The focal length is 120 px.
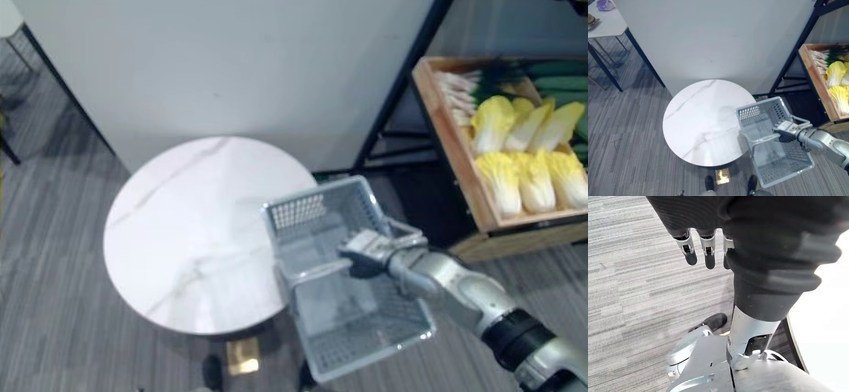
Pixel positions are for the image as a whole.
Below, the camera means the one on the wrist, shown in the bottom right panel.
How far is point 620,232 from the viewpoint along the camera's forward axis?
606 mm

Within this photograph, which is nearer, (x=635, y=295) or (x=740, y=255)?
(x=740, y=255)

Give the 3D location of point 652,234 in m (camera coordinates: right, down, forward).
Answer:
(-0.350, -0.316, 0.622)

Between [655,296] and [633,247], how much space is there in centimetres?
27.3

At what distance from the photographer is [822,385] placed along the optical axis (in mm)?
81

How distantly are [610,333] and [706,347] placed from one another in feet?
1.79

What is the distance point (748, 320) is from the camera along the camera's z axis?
77mm

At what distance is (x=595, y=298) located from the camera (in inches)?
20.76

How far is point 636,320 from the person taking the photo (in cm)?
52.5

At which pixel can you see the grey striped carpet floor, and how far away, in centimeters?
(636, 278), 56.6 centimeters

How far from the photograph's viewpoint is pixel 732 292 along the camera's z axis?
609mm

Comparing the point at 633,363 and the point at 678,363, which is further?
the point at 633,363

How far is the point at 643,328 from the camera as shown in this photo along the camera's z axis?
521mm

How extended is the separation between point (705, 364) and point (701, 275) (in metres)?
0.51

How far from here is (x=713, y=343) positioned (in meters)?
0.19

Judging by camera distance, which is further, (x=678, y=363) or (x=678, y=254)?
(x=678, y=254)

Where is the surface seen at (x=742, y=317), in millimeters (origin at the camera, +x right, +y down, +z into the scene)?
(13, 13, 79)

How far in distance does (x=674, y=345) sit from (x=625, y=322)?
22.7cm
